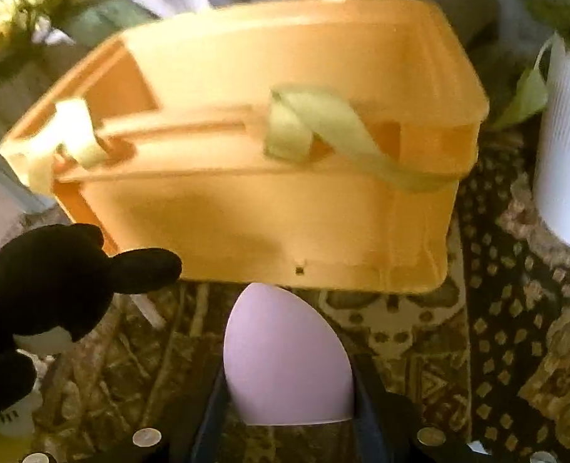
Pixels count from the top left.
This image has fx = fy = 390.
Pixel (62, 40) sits 0.33 metres from the camera.
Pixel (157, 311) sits 0.27 metres from the camera.
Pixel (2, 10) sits 0.23 metres from the camera.
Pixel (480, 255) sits 0.26 metres from the camera.
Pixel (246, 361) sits 0.10 metres from the camera.
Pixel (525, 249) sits 0.26 metres from the camera.
